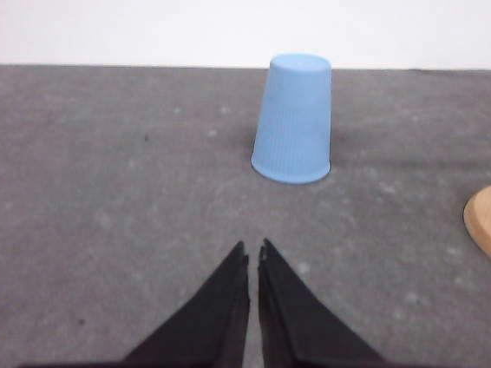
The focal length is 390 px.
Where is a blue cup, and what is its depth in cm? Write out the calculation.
Pixel: (292, 137)
Edges: (290, 182), (292, 54)
Span in pixels = √((292 - 290)² + (182 - 54)²) = 128 px
Physical span ≈ 12.4 cm
Depth = focal length · physical span / span in pixels = 390 · 12.4 / 128 = 37.8 cm
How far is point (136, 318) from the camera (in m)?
0.251
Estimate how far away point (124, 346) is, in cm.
23.4
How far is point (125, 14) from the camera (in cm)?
66.1
